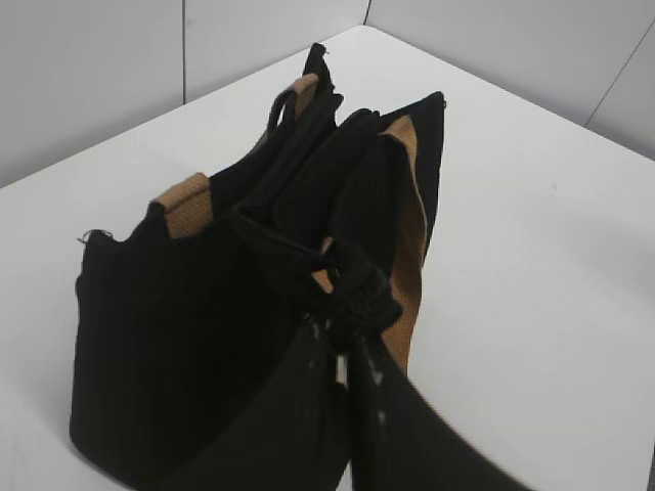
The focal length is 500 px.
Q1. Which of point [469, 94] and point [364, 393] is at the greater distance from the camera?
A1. point [469, 94]

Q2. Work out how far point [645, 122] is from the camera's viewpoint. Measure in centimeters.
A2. approximately 73.6 centimetres

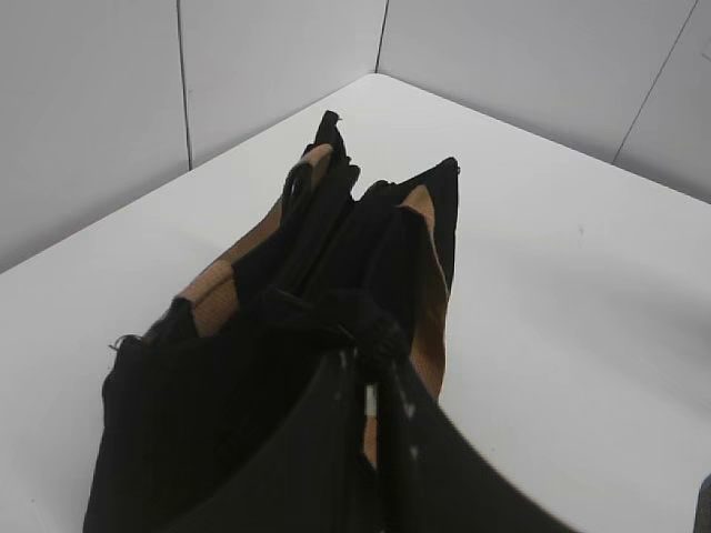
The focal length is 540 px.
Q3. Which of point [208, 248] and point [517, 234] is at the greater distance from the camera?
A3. point [517, 234]

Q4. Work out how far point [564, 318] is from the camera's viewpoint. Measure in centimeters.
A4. approximately 53.8 centimetres

